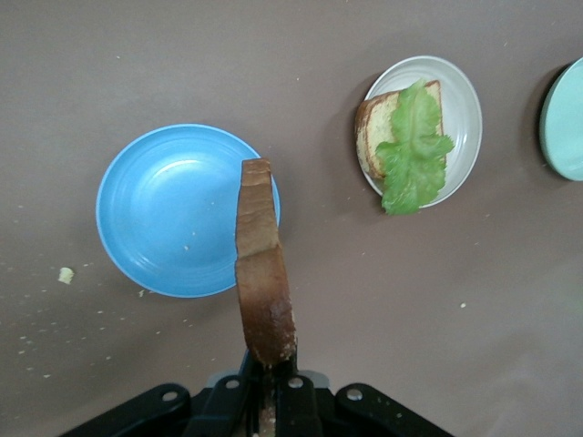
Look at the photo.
From where the picture was taken, the held slice at <262, 273> is about 4 in away.
Looking through the camera, the blue plate at <164, 209> is about 16 in away.
